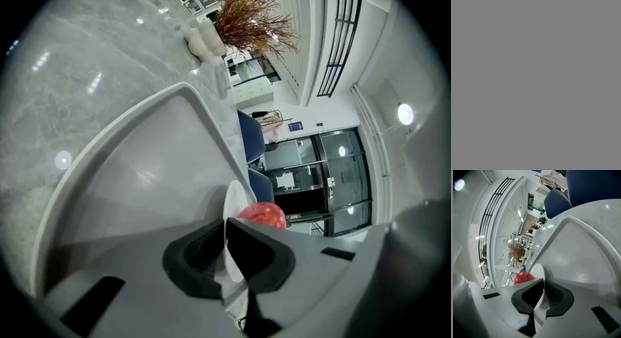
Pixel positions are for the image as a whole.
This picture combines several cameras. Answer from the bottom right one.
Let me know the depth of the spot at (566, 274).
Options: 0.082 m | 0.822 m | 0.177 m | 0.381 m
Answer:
0.082 m
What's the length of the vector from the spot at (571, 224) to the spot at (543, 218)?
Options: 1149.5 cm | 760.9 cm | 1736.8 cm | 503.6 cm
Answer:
503.6 cm
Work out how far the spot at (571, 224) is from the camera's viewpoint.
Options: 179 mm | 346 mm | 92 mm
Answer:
92 mm
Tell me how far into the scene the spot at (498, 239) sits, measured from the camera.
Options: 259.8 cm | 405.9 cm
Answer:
259.8 cm
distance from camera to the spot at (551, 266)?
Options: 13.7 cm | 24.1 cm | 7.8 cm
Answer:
13.7 cm
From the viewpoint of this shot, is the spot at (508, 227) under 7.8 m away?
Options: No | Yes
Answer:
Yes
